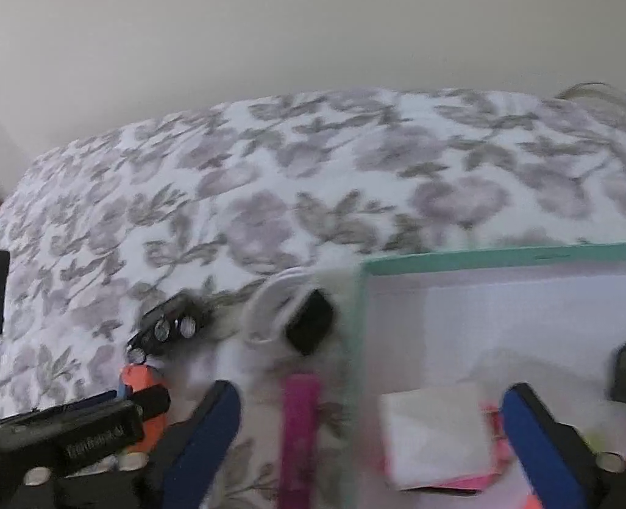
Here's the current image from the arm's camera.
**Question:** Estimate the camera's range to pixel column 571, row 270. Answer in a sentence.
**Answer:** Relative to the camera, pixel column 571, row 270 sits at a depth of 7.4 inches.

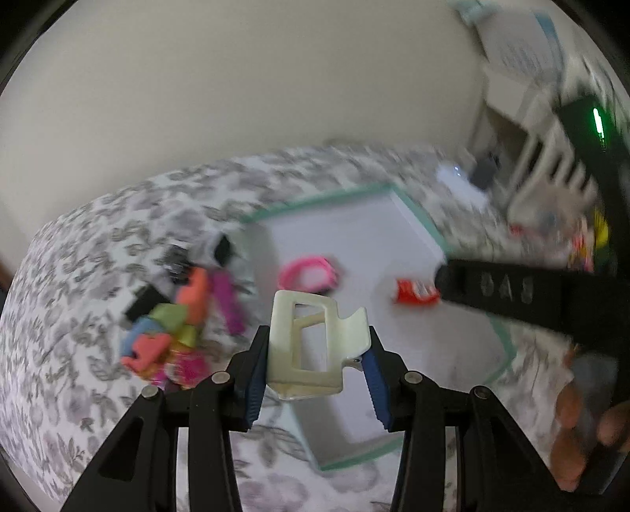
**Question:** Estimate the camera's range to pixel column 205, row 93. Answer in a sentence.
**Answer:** Relative to the camera, pixel column 205, row 93 sits at a depth of 13.5 inches.

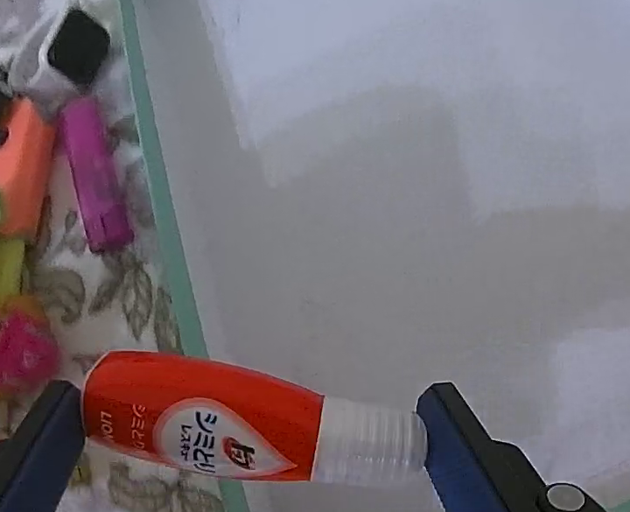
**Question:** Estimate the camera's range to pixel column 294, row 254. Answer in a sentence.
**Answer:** Relative to the camera, pixel column 294, row 254 sits at a depth of 7.7 inches.

